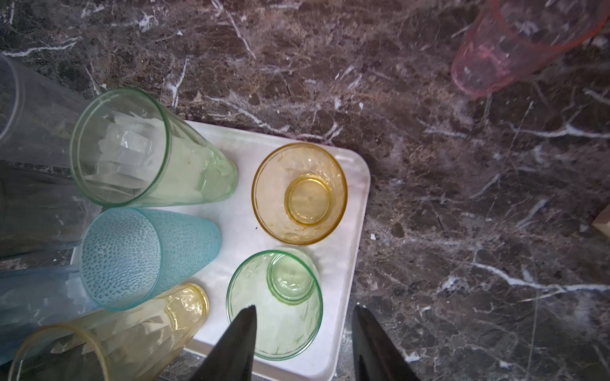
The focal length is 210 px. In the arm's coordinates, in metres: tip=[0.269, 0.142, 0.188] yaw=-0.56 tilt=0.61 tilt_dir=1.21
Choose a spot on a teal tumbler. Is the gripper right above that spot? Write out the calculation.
Teal tumbler: at (145, 248)
Spot straight below the gripper: (321, 260)
Gap right in the image ≈ -0.135 m
Gap up in the image ≈ 0.020 m
Image right, in the arm's axes = (cos(yaw), sin(yaw)) = (cos(-0.56), sin(-0.56)) = (0.847, -0.531)
Image up, in the arm's axes = (-sin(yaw), cos(yaw)) = (0.531, 0.847)
Move = gap right · image right + gap up · image up = -0.135 · (0.847, -0.531) + 0.020 · (0.531, 0.847) = (-0.104, 0.089) m
Goal = tip + move = (0.269, 0.142) + (-0.104, 0.089) = (0.165, 0.231) m
Length of the move = √((-0.104)² + 0.089²) = 0.137 m
Lined up (within 0.02 m)? 0.137 ≥ 0.02, so no
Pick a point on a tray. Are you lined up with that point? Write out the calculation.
Tray: at (246, 147)
Spot straight below the gripper: (321, 260)
Gap right in the image ≈ -0.099 m
Gap up in the image ≈ 0.136 m
Image right, in the arm's axes = (cos(yaw), sin(yaw)) = (cos(-0.56), sin(-0.56)) = (0.847, -0.531)
Image up, in the arm's axes = (-sin(yaw), cos(yaw)) = (0.531, 0.847)
Move = gap right · image right + gap up · image up = -0.099 · (0.847, -0.531) + 0.136 · (0.531, 0.847) = (-0.012, 0.168) m
Goal = tip + move = (0.269, 0.142) + (-0.012, 0.168) = (0.257, 0.310) m
Length of the move = √((-0.012)² + 0.168²) = 0.168 m
Lined up (within 0.02 m)? 0.168 ≥ 0.02, so no
